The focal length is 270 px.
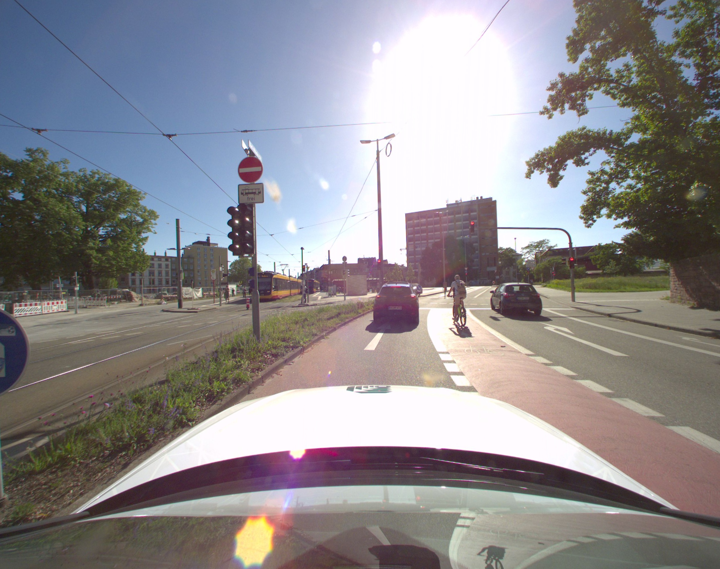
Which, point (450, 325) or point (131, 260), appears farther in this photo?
point (131, 260)

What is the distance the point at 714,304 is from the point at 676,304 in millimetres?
2601

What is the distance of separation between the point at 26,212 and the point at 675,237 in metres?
58.8

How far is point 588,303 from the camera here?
17.2 meters

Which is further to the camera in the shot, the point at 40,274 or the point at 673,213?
the point at 40,274

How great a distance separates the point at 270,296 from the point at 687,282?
31971 millimetres

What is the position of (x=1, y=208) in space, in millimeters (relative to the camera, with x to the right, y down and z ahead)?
(-43339, -8739, 32129)

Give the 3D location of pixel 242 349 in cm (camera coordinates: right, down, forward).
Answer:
(-259, 138, 569)

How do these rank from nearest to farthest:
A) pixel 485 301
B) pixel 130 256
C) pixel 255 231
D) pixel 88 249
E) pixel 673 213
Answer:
pixel 255 231, pixel 673 213, pixel 485 301, pixel 88 249, pixel 130 256

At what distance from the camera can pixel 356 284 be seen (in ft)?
125

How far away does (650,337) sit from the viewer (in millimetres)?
7211

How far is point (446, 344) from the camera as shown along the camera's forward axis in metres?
6.78

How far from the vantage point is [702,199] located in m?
11.7

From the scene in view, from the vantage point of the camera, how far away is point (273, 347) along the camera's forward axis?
228 inches

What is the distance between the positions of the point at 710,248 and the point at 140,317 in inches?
1277

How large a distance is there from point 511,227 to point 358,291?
22517 mm

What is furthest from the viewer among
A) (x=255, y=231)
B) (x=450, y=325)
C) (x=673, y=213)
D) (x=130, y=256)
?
(x=130, y=256)

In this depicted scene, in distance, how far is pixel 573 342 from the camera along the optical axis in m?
6.81

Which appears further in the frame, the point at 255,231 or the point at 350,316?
the point at 350,316

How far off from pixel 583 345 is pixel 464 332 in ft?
9.34

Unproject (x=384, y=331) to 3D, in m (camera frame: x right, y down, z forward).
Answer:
(0.62, 1.55, 8.73)

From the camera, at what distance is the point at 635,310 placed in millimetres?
12182

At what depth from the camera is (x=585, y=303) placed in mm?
17329
